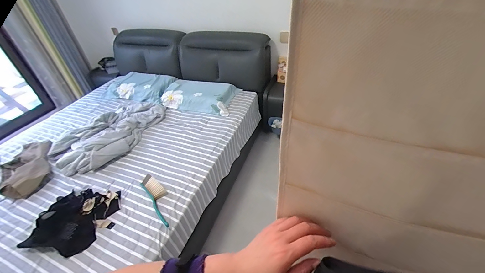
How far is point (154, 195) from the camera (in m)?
1.276
